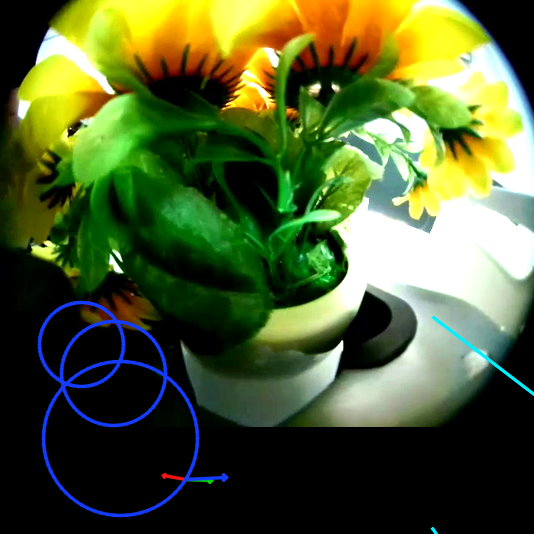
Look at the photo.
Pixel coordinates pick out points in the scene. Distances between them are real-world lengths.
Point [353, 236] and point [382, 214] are 18.9cm apart.
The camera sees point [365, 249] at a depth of 18.6cm.
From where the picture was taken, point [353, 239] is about 21.5cm away.
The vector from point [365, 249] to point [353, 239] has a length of 3.2cm.
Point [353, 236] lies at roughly 22.2cm from the camera.
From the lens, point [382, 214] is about 29.5cm away.
